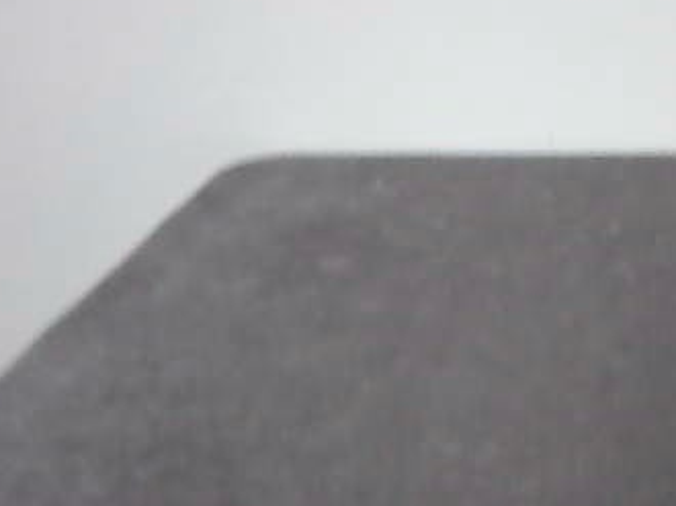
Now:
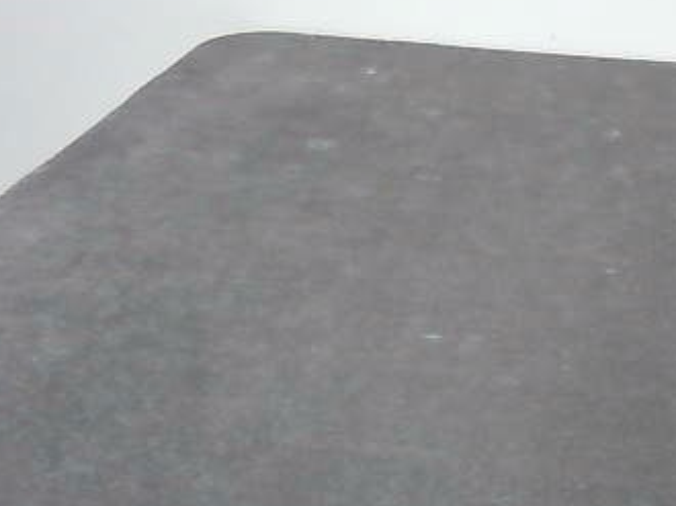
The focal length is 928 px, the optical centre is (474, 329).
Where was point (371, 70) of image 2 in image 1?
[379, 185]
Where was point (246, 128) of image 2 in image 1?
[264, 253]
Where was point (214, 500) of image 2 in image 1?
out of view
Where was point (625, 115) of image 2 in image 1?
[625, 211]
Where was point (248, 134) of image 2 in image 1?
[266, 259]
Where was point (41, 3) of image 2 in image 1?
[67, 147]
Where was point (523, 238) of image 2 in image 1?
[532, 342]
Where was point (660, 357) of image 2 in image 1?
[671, 453]
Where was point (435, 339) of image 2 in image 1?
[452, 451]
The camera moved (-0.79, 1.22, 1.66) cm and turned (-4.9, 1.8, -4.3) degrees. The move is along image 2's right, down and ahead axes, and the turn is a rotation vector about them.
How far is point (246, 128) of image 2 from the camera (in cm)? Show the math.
Match in image 1: (264, 253)
Lens distortion: small
Without the rotation = (264, 253) rotated by (4.9, -1.8, 4.3) degrees = (240, 154)
Shift in y = 154 − 128 = 26 px
Pixels from centre = 154 − 329 = -175 px
Depth = (focal length × move down − pixels from centre × move ahead) / shift = (928 × 1.22 − (-175) × 1.66) / 26 = (1132.16 − (-290.5)) / 26 = 1422.66 / 26 = 54.7 cm
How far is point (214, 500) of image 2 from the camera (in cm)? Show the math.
Match in image 1: out of view, so can't triangulate
Estimated depth ≈ 29.2 cm
